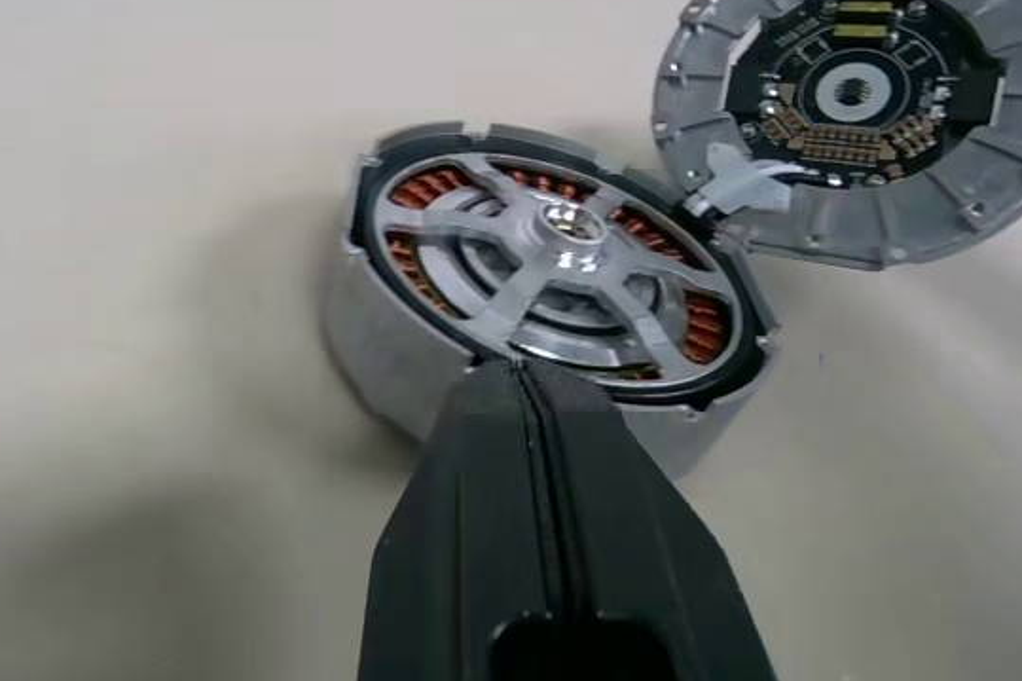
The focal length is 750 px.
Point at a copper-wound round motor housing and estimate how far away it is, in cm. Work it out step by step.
Location: (499, 243)
Endpoints: (337, 262), (772, 330)
Size in pixels = √((772 - 337)² + (330 - 262)²) = 440 px
Real size ≈ 8.9 cm
Distance from the camera = focal length · real size / size in pixels = 750 · 8.9 / 440 = 15.2 cm
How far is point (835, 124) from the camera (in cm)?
16.5
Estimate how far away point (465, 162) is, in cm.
16.4
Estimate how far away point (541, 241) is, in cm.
14.9
